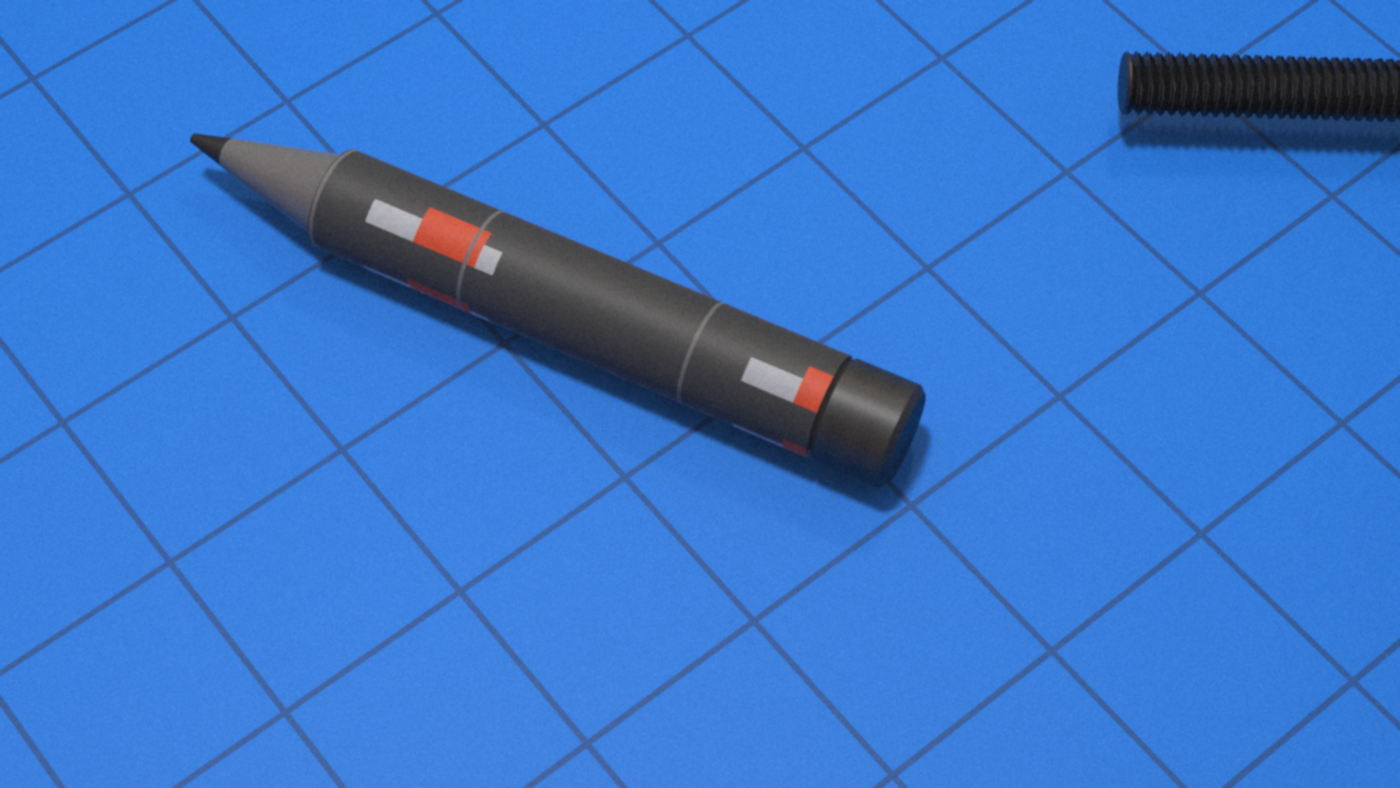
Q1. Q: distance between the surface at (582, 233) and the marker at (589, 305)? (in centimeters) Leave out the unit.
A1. 2.7

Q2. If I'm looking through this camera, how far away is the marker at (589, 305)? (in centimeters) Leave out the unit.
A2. 32.6

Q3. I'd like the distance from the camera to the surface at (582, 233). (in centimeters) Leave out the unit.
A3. 35.0

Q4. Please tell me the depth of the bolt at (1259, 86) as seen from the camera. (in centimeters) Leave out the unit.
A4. 35.0

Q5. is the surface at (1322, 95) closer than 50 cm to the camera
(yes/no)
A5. Yes

